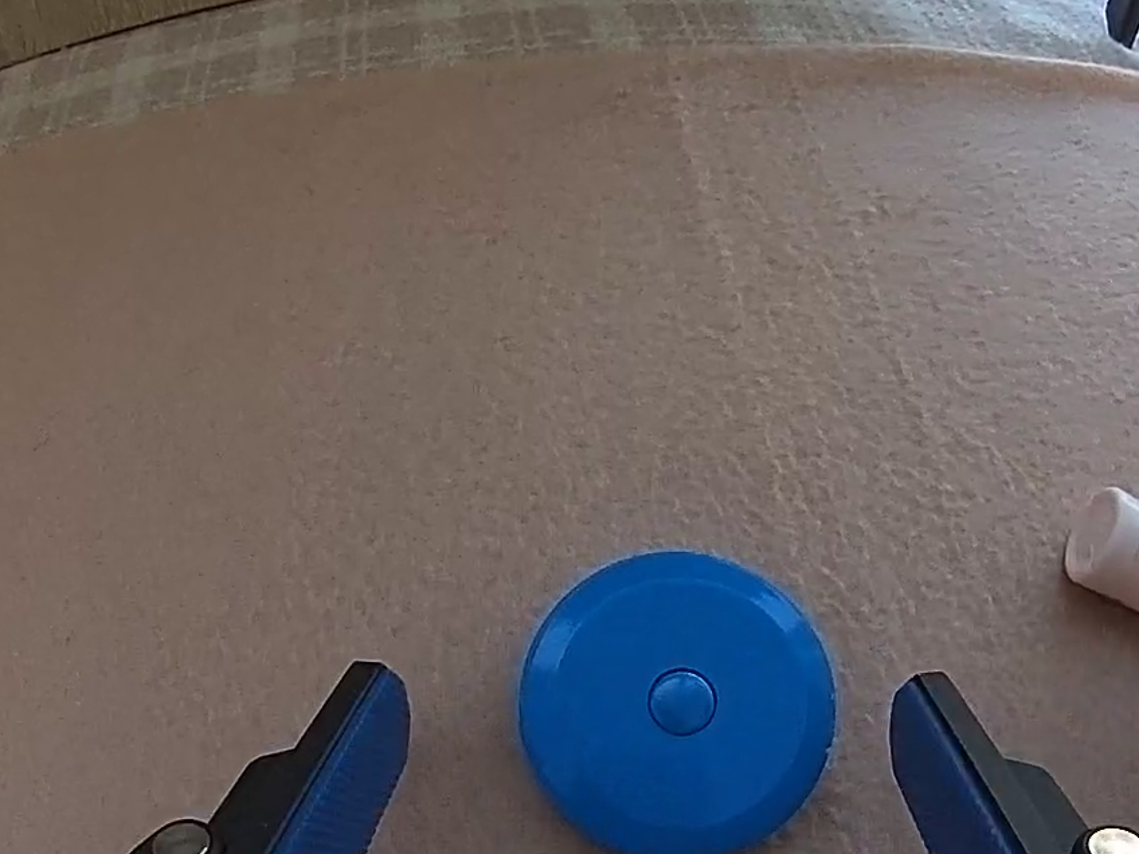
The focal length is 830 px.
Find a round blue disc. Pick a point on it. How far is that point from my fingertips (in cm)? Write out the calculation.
Where the fingertips would meet: at (648, 670), depth ≈ 13.1 cm
Round blue disc: at (678, 705), depth ≈ 12.3 cm
Ahead = object depth - fingertip depth = 12.3 - 13.1 = -0.8 cm
Right of the fingertips ≈ 0.5 cm
Down from the fingertips ≈ 0.4 cm
Distance = √(ahead² + right² + down²) = √((-0.8)² + 0.5² + 0.4²) = 1.0 cm
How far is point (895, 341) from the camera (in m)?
0.171
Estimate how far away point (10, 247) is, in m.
0.162
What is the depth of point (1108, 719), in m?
0.140
